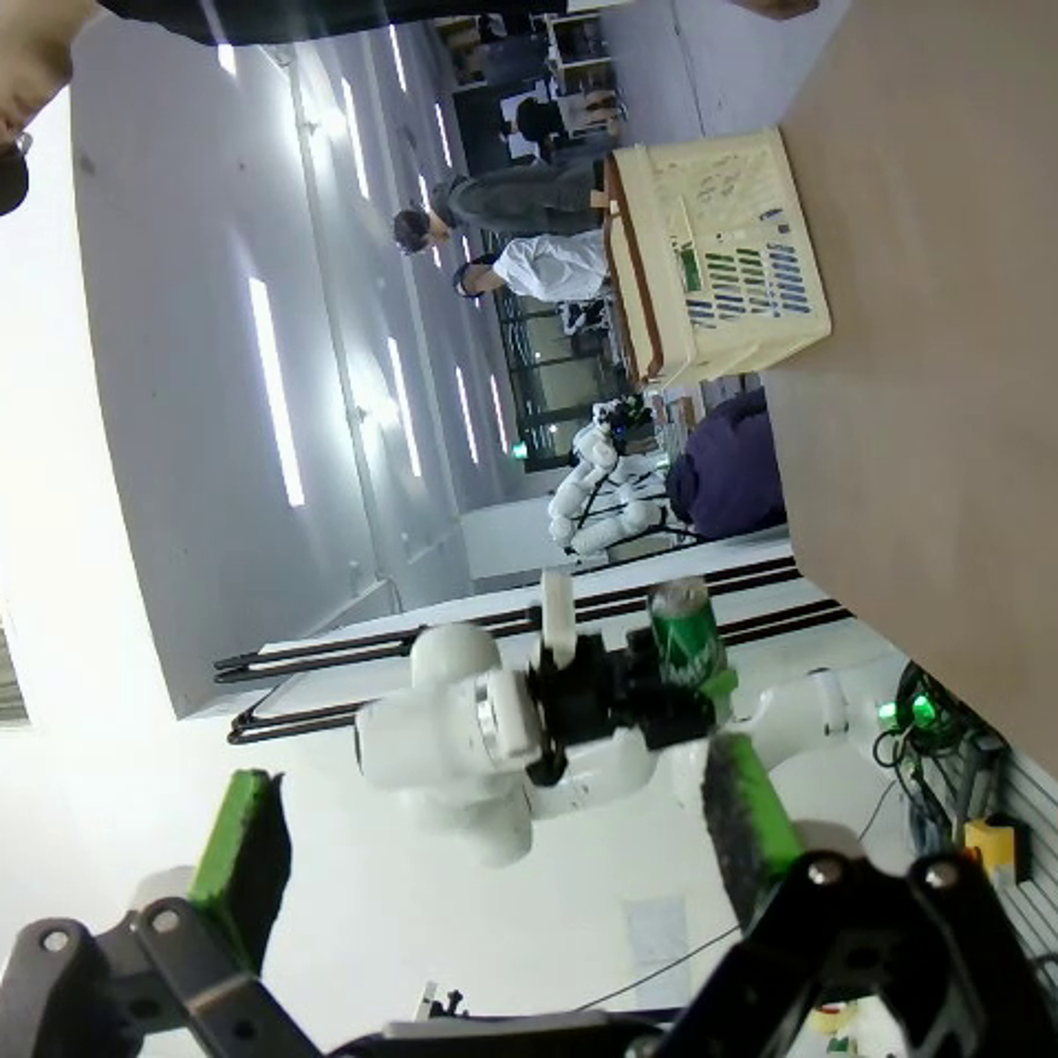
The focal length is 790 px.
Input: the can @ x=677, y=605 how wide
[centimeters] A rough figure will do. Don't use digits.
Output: five centimetres
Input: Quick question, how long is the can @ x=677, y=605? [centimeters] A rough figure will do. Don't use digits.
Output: nine centimetres
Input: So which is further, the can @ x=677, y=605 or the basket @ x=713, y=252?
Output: the basket
